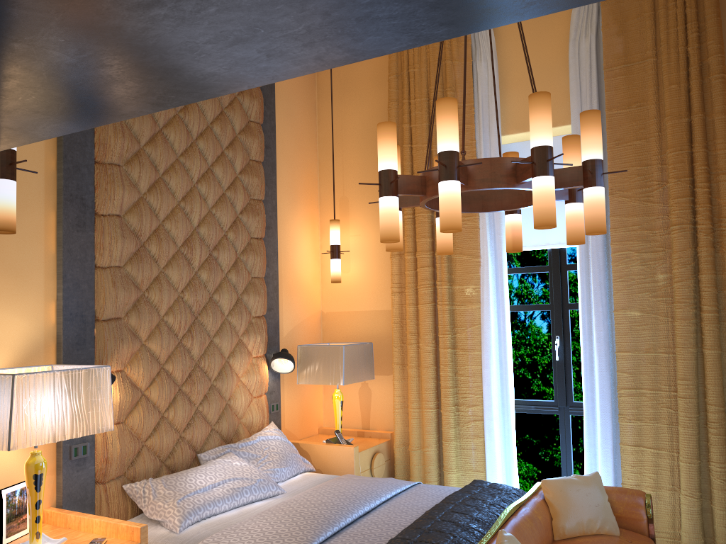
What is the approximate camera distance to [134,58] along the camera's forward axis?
1.18 m

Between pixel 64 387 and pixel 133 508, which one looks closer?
pixel 64 387

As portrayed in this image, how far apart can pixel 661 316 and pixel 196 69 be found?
3761 millimetres

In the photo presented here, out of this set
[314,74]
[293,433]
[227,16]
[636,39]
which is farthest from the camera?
[314,74]

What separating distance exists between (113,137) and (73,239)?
64 centimetres

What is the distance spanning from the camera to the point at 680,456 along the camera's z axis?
158 inches

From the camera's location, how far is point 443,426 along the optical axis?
4.76 m

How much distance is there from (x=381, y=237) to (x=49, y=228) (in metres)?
1.80

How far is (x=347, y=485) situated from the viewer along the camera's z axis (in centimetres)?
379

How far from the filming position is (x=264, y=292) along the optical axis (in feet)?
15.4

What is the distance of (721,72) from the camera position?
13.1 ft

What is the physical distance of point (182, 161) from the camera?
4054mm

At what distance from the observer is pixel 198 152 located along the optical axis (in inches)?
164

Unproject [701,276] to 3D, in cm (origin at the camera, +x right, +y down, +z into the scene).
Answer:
(215, -5, 399)

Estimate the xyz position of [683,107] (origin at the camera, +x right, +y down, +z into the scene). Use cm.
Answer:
(207, -115, 407)

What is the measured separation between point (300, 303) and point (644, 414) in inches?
108

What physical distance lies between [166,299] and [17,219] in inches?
38.5

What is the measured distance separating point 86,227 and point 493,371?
9.62ft

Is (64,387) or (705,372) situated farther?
(705,372)

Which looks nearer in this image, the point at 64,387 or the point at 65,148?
the point at 64,387

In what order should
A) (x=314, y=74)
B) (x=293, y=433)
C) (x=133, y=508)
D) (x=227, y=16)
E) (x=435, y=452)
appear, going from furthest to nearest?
(x=314, y=74), (x=293, y=433), (x=435, y=452), (x=133, y=508), (x=227, y=16)

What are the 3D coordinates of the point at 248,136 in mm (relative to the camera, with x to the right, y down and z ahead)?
(-844, -1098, 4633)

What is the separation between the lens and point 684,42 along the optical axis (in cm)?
409
